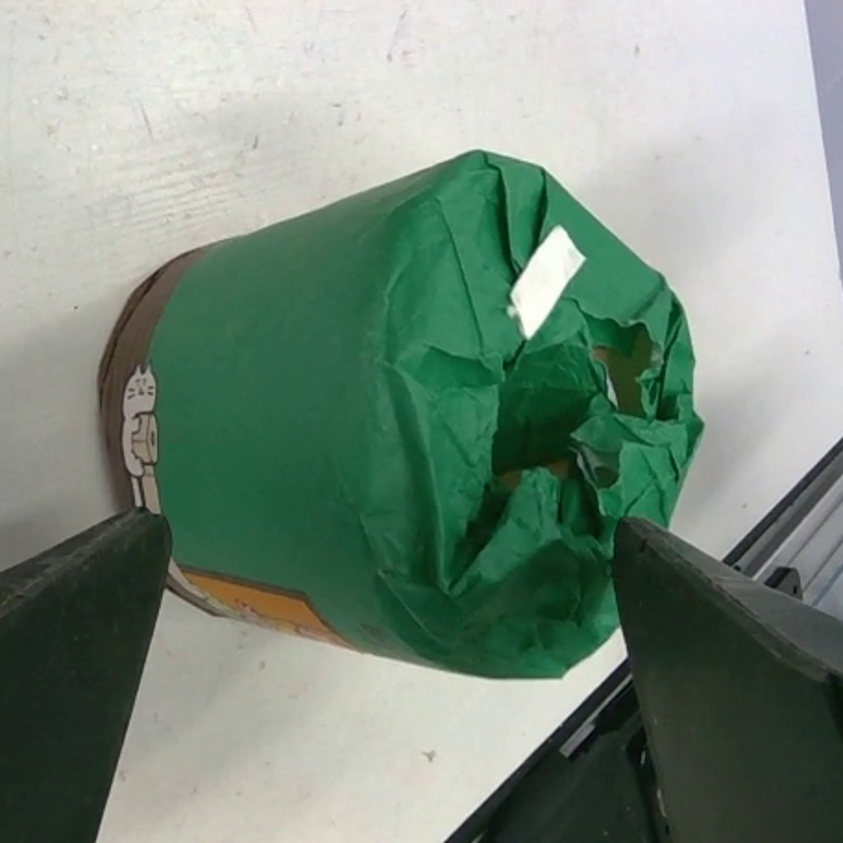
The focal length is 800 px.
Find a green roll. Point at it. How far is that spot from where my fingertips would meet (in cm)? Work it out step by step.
Where the fingertips would meet: pixel (385, 530), depth ≈ 14.9 cm
Green roll: pixel (392, 433), depth ≈ 14.4 cm
Ahead = object depth − fingertip depth = 14.4 − 14.9 = -0.5 cm
Right of the fingertips ≈ 0.1 cm
Down from the fingertips ≈ -1.8 cm
Distance = √(ahead² + right² + down²) = √((-0.5)² + 0.1² + (-1.8)²) = 1.9 cm
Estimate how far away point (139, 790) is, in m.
0.231
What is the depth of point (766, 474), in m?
0.500
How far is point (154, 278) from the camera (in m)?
0.228
